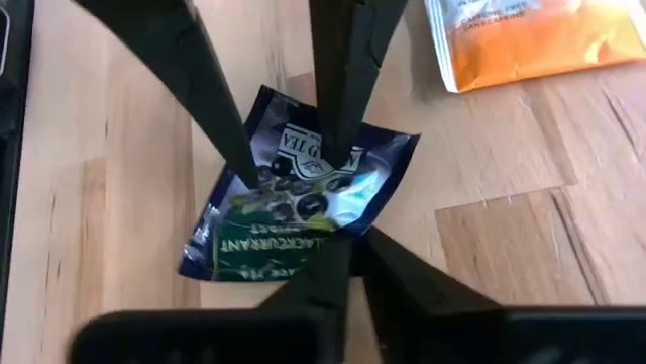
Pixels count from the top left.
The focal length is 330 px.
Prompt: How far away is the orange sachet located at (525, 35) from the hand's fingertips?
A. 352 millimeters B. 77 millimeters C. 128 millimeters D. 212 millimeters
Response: B

